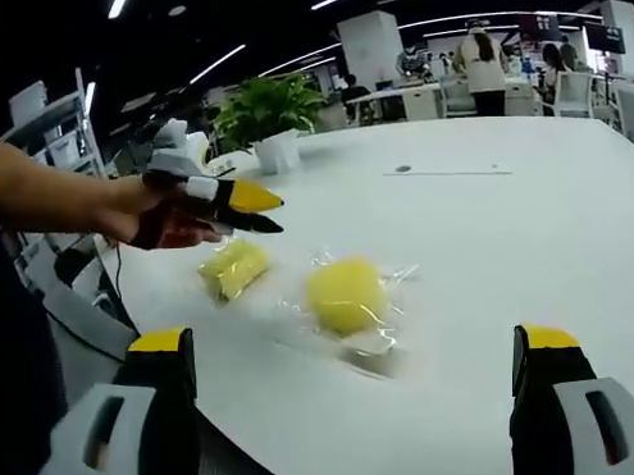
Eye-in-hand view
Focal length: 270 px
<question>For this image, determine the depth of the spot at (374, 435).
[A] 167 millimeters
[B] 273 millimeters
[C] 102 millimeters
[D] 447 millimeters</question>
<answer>[A] 167 millimeters</answer>
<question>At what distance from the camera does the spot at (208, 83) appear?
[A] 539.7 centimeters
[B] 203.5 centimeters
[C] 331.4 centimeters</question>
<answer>[A] 539.7 centimeters</answer>
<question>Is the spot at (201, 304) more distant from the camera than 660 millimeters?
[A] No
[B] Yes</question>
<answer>[A] No</answer>
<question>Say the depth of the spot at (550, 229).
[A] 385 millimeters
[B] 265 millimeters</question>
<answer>[B] 265 millimeters</answer>
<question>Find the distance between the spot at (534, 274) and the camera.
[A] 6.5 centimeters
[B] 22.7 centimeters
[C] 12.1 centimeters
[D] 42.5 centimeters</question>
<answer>[B] 22.7 centimeters</answer>
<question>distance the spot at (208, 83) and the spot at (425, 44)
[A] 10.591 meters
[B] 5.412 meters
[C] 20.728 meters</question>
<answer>[B] 5.412 meters</answer>
